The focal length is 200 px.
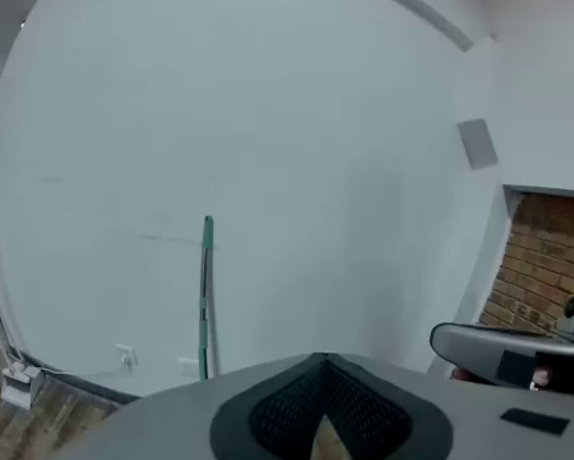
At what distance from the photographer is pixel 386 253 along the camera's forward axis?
0.696 meters

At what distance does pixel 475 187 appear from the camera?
705mm

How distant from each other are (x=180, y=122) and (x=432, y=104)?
0.916 meters

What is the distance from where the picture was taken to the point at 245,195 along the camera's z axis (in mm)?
619

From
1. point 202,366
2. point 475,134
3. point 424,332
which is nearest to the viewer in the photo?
point 202,366

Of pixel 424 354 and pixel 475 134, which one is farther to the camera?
pixel 424 354

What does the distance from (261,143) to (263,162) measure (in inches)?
2.24

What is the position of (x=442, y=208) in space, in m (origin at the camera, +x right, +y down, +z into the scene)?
(0.648, -0.109, 0.699)

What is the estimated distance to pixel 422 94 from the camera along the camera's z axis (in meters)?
0.618

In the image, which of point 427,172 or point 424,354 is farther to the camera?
point 424,354

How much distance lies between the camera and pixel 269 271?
2.152 feet

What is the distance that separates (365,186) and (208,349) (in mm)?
823

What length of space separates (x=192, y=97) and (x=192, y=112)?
0.048m

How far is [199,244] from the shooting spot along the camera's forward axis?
24.48 inches

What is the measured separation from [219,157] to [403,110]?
663mm

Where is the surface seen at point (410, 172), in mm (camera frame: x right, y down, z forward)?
(454, -229, 661)

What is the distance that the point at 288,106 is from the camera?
59.0cm

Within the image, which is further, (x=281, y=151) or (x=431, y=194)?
(x=431, y=194)

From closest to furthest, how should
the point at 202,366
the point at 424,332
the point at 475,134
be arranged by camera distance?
1. the point at 202,366
2. the point at 475,134
3. the point at 424,332

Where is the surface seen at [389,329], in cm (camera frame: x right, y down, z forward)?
(45.2, 44.6, 75.2)

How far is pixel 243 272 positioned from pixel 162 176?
39.1 centimetres

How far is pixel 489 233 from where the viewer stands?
28.59 inches

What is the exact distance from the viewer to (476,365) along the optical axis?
0.069 metres
